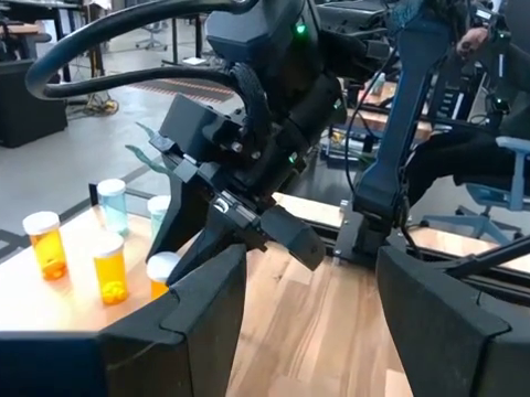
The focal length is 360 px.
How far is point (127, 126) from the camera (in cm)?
351.5
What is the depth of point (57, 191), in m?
2.37
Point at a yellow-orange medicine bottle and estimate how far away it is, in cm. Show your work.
Location: (42, 222)
Opposite edges: (37, 212), (59, 278)
Apparent size = sqrt((59 - 37)^2 + (278 - 212)^2) = 70 px
Physical size: about 6.6 cm
Depth = focal length * physical size / apparent size = 360 * 6.6 / 70 = 33.9 cm
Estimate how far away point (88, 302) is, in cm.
31.7
